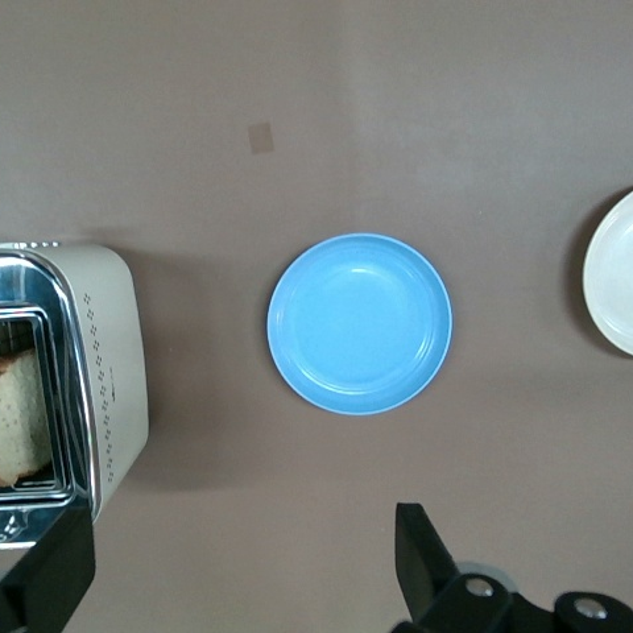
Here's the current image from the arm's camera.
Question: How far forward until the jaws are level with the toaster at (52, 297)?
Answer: 8.9 inches

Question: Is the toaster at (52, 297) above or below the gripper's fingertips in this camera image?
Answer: Above

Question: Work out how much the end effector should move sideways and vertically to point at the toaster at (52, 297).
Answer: Left: 6.4 inches, up: 2.4 inches

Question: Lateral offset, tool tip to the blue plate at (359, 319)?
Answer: Right: 3.8 inches

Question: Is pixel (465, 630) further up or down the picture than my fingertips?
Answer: Down

